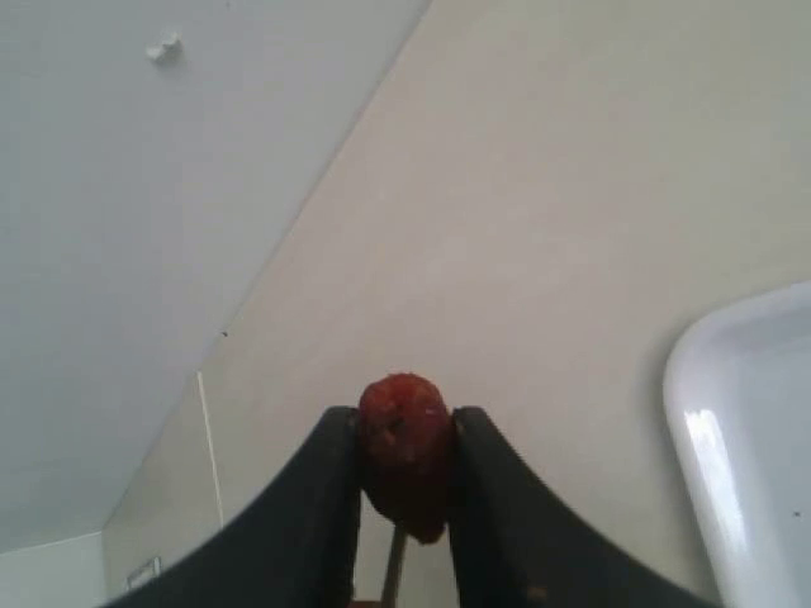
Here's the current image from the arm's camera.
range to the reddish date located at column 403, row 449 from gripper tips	0.016 m
